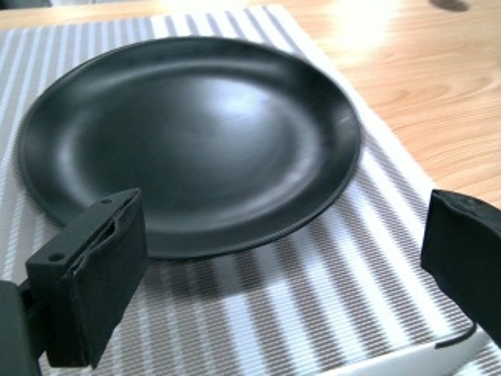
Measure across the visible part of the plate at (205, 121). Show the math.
Actual size ≈ 19.6 cm
Edge pixels: (18, 148), (359, 148)
Apparent size = 359 − 18 = 341 px
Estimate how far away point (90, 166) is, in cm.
20.7
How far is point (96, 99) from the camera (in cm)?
24.4
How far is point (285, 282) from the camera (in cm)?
17.3
